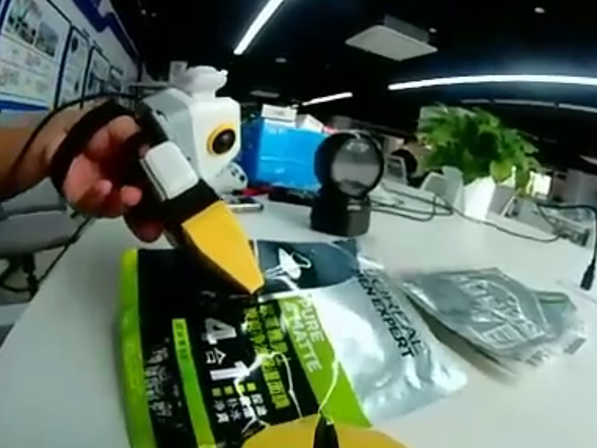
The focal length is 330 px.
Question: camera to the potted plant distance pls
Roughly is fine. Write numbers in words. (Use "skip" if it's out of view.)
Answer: seventy-seven centimetres

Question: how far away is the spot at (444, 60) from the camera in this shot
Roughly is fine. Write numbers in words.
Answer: four hundred centimetres

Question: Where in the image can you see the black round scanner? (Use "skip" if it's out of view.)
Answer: (343, 182)

